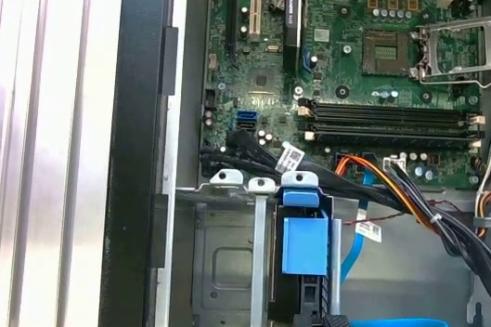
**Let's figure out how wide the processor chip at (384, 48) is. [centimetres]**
4.0 cm

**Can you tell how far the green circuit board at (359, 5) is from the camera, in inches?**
13.0 in

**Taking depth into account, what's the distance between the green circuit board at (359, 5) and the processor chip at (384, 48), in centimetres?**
4.7 cm

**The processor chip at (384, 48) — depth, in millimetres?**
328 mm

